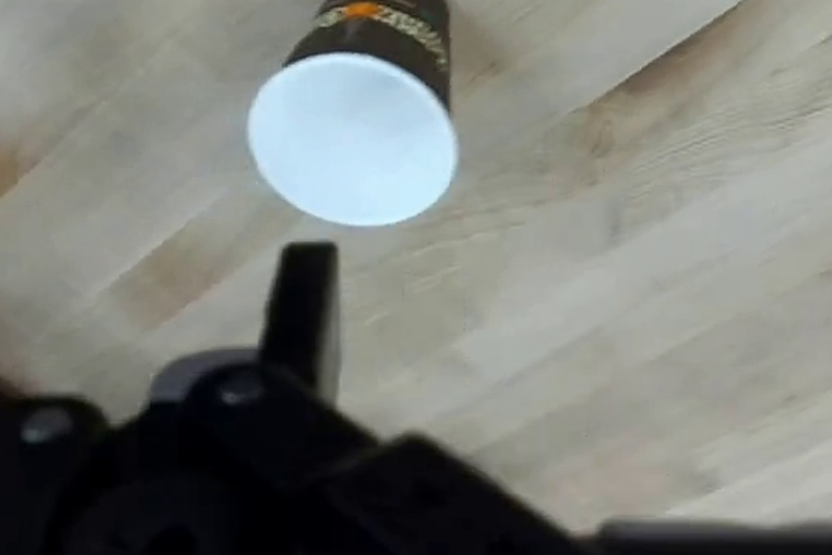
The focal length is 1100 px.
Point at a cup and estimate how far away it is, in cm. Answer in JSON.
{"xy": [348, 122], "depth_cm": 45.1}
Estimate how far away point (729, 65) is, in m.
0.539
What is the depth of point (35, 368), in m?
0.743
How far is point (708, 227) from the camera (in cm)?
60.2
